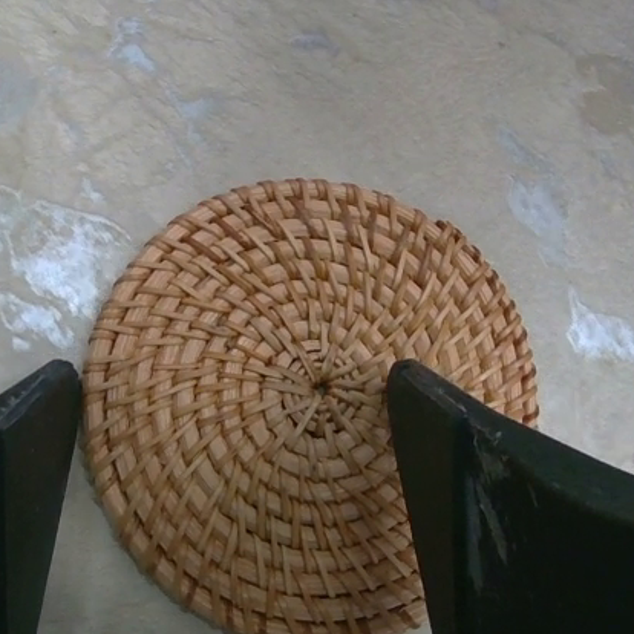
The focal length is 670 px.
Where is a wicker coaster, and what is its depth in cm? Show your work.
Location: (302, 285)
Edge pixels: (185, 605), (406, 207)
Apparent span = sqrt((406 - 185)^2 + (605 - 207)^2) = 455 px
Actual span: about 10.7 cm
Distance from the camera = focal length * actual span / apparent span = 670 * 10.7 / 455 = 15.8 cm
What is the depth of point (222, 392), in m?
0.15
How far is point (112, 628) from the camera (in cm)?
14.4
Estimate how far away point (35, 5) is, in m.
0.17
